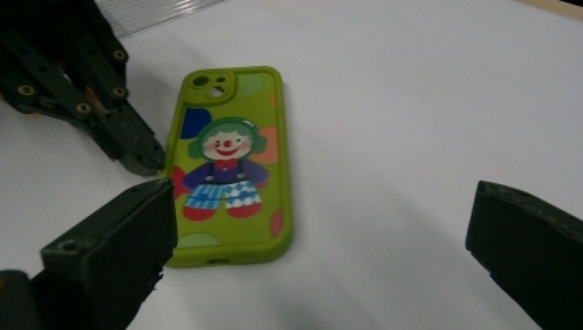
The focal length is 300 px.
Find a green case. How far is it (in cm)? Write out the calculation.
Position in the image: (226, 169)
Endpoints: (165, 170), (286, 162)
Size in pixels = √((286 - 165)² + (170 - 162)²) = 121 px
True size ≈ 7.2 cm
Depth = focal length · true size / size in pixels = 300 · 7.2 / 121 = 17.9 cm
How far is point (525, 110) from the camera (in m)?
0.212
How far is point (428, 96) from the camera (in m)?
0.225
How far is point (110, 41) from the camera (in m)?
0.171
